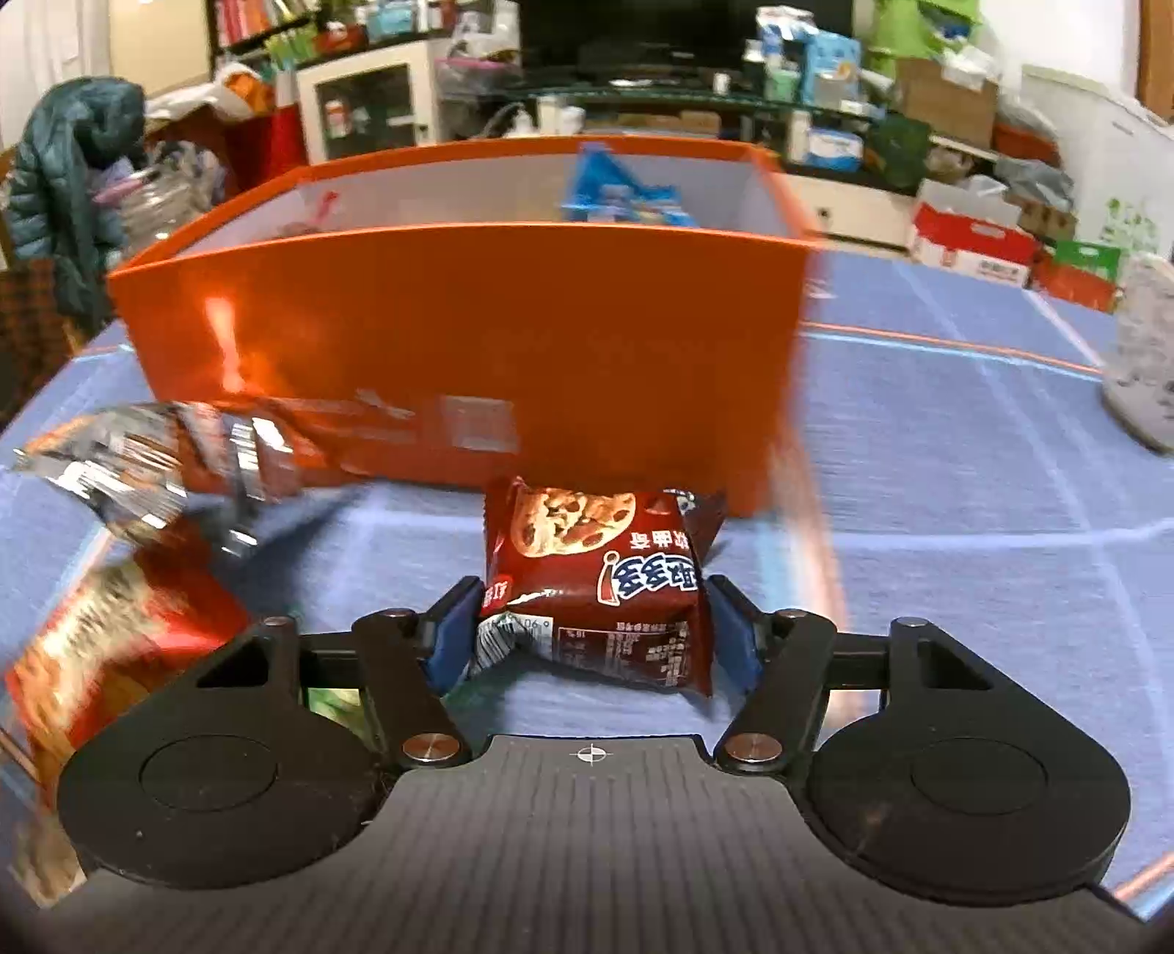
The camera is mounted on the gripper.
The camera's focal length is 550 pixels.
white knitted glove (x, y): not in view
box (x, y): (470,331)
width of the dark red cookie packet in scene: 5.2cm
